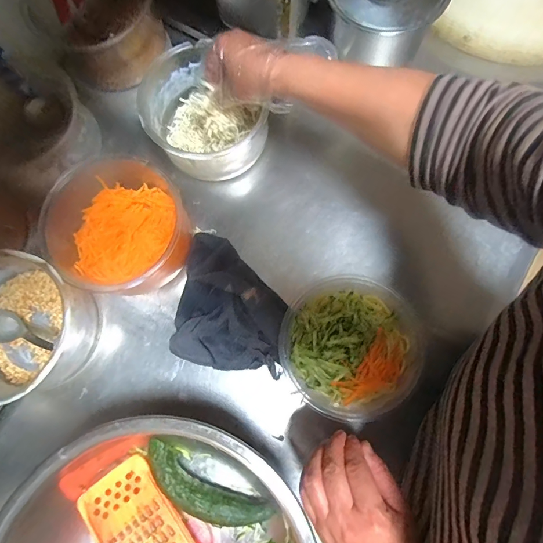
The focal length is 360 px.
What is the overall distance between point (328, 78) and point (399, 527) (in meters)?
0.41

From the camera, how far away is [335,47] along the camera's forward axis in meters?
0.57

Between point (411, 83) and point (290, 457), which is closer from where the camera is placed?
point (411, 83)

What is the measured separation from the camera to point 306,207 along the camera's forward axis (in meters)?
0.54

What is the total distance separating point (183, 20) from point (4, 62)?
0.28m

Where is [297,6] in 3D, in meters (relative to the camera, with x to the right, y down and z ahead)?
(0.037, -0.379, 0.514)

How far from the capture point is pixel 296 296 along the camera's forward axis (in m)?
0.50

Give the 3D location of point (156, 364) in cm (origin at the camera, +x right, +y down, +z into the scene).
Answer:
(-15.9, 12.9, 50.1)

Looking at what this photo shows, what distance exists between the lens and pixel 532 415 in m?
0.22

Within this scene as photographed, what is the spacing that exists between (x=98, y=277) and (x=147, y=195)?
0.14 metres

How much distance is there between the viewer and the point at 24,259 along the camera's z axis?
437 millimetres

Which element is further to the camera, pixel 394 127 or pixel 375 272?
pixel 375 272

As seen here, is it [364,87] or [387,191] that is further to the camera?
[387,191]

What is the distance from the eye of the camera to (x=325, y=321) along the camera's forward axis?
1.401ft

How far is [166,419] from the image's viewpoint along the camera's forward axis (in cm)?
36.8

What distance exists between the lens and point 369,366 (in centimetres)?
42.5

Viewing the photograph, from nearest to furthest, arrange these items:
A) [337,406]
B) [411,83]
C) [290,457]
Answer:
[411,83]
[337,406]
[290,457]

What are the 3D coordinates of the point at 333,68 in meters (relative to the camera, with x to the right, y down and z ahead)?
(0.063, -0.206, 0.365)

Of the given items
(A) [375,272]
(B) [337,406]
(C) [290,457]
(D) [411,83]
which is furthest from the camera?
(A) [375,272]

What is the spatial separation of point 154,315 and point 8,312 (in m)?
0.20

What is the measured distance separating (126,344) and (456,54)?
2.332 feet

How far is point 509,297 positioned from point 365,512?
368 millimetres

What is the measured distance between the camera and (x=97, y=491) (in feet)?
1.44
